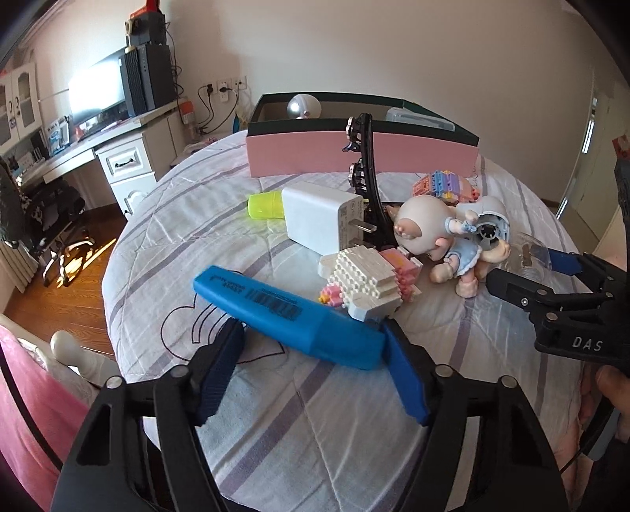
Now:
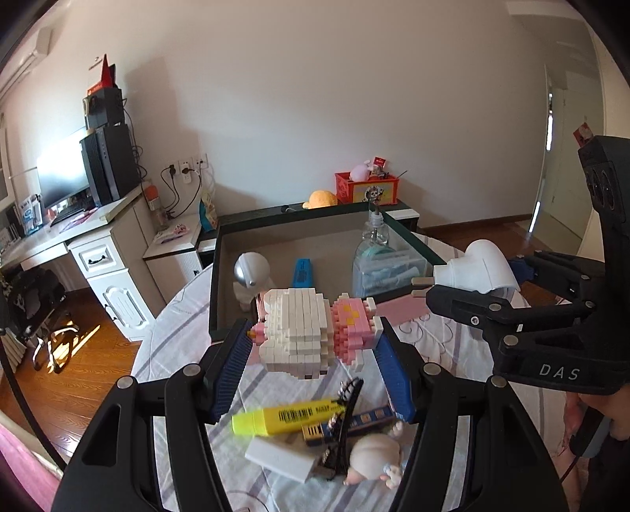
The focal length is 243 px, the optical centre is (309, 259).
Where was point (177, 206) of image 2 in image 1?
[211, 123]
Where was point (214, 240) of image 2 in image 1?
hidden
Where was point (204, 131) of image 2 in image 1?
[246, 55]
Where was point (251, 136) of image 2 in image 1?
[292, 64]
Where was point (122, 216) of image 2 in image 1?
[155, 124]
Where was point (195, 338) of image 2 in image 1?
[224, 161]
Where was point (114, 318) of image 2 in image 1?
hidden
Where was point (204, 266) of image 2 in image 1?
hidden
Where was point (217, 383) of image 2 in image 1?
on the gripper
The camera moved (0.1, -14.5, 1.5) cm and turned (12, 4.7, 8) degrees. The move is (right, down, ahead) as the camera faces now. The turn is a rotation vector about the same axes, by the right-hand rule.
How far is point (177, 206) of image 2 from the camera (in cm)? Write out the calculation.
Same point in image 1: (211, 123)
Lens distortion: too large to triangulate
Depth ≈ 125.6 cm
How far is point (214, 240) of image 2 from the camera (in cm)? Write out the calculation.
Same point in image 1: hidden, so can't triangulate
Depth ≈ 112.9 cm
